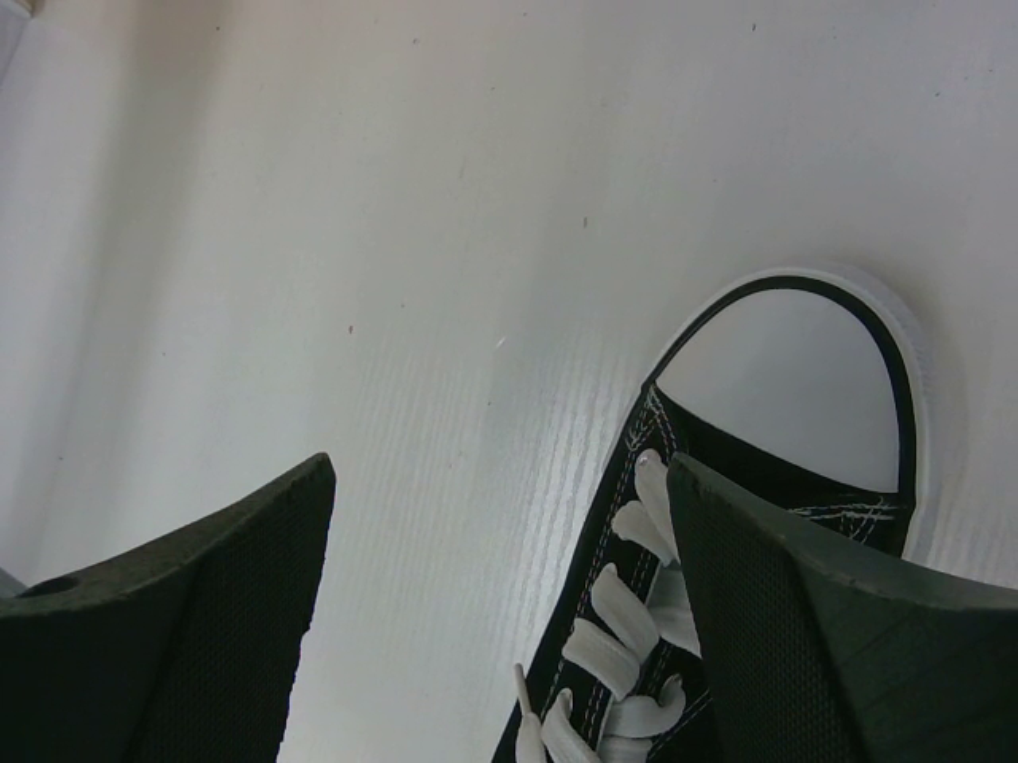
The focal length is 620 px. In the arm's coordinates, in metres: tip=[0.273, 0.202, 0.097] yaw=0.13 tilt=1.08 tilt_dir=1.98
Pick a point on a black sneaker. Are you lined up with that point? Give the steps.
Black sneaker: at (789, 385)
Spot straight below the gripper: (609, 470)
Offset right in the image ≈ 0.063 m
Offset up in the image ≈ 0.022 m
Image right, in the arm's axes = (cos(yaw), sin(yaw)) = (cos(0.13), sin(0.13)) = (0.992, 0.130)
Image up, in the arm's axes = (-sin(yaw), cos(yaw)) = (-0.130, 0.992)
Move = offset right × image right + offset up × image up = 0.063 × (0.992, 0.130) + 0.022 × (-0.130, 0.992) = (0.060, 0.030) m
Target = tip + move = (0.273, 0.202) + (0.060, 0.030) = (0.333, 0.232) m
Distance to move = √(0.060² + 0.030²) = 0.067 m
Lined up (within 0.02 m)? 0.067 ≥ 0.02, so no
